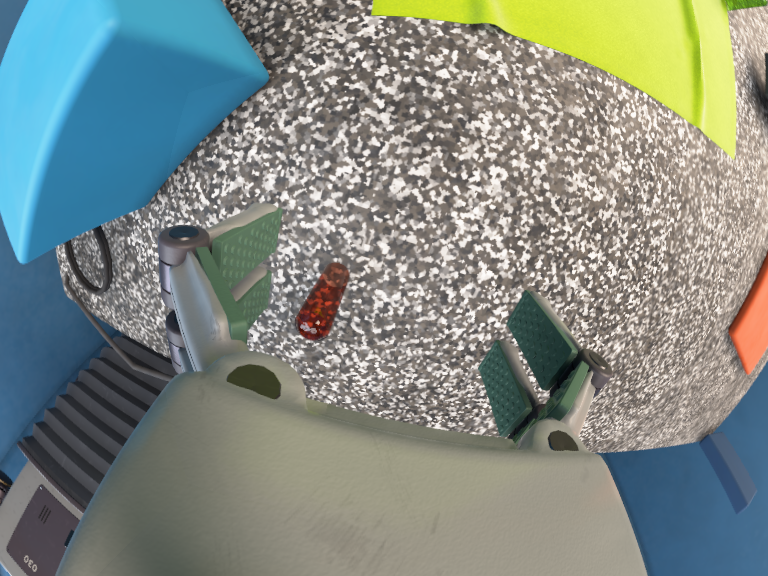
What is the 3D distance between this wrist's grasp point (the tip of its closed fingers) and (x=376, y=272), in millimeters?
120

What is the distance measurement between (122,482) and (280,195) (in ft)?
0.766

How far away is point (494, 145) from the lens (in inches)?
7.61

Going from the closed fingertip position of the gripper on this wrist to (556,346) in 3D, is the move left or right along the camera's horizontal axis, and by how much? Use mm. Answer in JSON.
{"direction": "right", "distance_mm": 59}

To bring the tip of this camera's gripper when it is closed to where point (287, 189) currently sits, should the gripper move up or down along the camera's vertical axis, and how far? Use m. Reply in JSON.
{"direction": "up", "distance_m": 0.085}

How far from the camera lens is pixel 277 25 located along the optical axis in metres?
0.153

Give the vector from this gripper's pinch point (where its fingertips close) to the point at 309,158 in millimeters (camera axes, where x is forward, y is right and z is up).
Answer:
(77, -63, 106)

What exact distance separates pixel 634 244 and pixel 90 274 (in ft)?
2.274

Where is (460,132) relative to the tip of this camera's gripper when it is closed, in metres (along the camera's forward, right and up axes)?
(0.062, 0.053, 0.122)

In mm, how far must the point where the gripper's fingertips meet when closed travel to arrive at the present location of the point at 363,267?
121

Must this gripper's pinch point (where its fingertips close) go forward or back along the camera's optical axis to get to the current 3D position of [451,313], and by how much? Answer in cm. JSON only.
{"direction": "forward", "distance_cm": 13.3}

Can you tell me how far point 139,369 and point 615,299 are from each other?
631mm

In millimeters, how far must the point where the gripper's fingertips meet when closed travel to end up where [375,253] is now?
116

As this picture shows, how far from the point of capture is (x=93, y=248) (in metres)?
0.250

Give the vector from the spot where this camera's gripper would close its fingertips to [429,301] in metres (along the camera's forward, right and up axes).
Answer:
(0.129, 0.037, -0.007)

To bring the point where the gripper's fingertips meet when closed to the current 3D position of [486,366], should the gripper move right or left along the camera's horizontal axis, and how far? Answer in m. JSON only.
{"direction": "right", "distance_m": 0.048}

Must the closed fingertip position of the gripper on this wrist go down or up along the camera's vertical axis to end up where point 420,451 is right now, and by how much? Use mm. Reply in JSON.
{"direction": "down", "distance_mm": 17}

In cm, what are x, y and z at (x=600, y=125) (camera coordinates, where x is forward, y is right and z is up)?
(17.2, 18.7, 14.0)

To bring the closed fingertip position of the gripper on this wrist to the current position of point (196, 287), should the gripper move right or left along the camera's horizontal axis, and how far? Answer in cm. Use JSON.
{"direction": "left", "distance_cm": 4.6}

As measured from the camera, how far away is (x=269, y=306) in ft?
0.885
